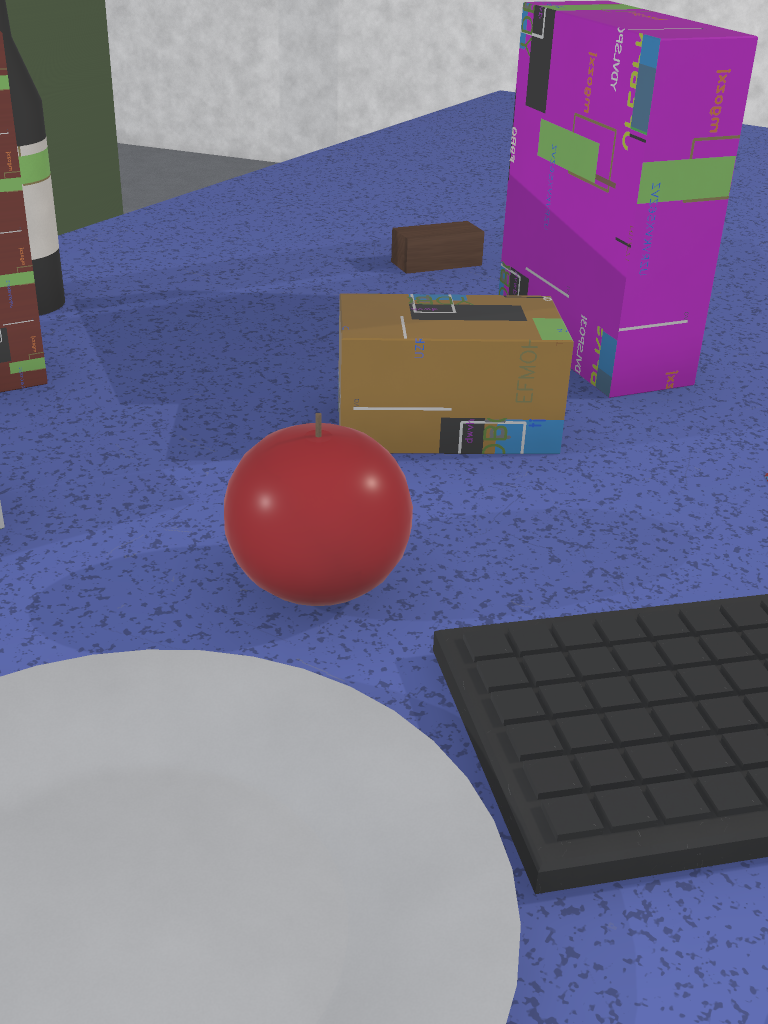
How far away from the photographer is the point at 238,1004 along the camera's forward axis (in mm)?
327

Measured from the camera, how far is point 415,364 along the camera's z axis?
23.81 inches

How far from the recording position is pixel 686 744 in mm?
409

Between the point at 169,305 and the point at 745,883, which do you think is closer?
the point at 745,883

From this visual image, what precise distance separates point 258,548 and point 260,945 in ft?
0.558

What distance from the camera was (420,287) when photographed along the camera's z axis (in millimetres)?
868

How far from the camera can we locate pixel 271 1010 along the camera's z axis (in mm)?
326

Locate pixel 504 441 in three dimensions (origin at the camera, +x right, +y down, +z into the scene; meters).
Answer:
(0.067, -0.039, 0.631)

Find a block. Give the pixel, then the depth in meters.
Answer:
[437,246], 0.894 meters

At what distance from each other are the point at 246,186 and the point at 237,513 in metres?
0.707

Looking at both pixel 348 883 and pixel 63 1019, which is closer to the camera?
pixel 63 1019

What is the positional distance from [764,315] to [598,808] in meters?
0.556

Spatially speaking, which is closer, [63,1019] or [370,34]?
[63,1019]

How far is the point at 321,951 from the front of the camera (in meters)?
0.343

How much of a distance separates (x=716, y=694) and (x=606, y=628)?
5.3 cm

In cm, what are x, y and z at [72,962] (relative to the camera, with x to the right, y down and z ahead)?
(-9.2, 13.3, 33.7)

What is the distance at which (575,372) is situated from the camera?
737mm

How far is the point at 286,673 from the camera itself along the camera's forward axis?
436mm
